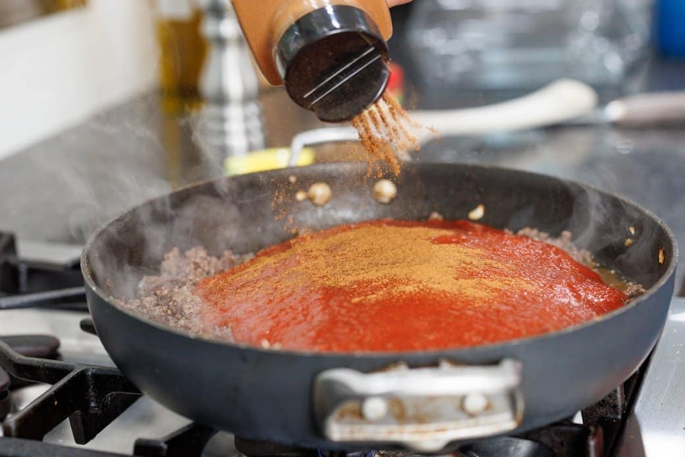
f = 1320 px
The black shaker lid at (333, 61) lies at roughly 0.698 m from the camera.
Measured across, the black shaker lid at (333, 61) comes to 0.060 m.
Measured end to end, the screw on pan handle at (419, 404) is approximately 0.092 m.
